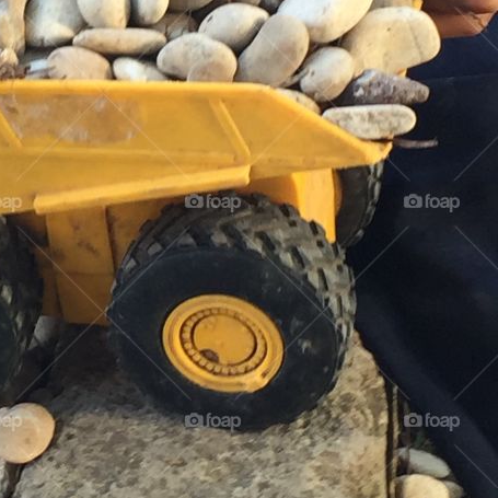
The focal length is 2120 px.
Would you say pixel (450,189) or the black rubber tire near (249,273) is farther from the camera? -> pixel (450,189)
How far from the yellow toy dump truck near (42,182) is the truck dump bed near (2,126) (inches)? Leave out the unit. -> 1.5
Along the viewing direction, how far away is the yellow toy dump truck (inches)? Leave out the unit. -> 33.5
the depth at the pile of small stones in truck bed near (193,13) (inches)? Leave out the unit. -> 33.5
what depth is the truck dump bed near (2,126) at
Measure in inches. Leave out the unit. -> 32.5
How far does the black rubber tire near (249,273) sit from the pile of small stones in truck bed near (193,13) (inches)? Leave out the unit. -> 4.2
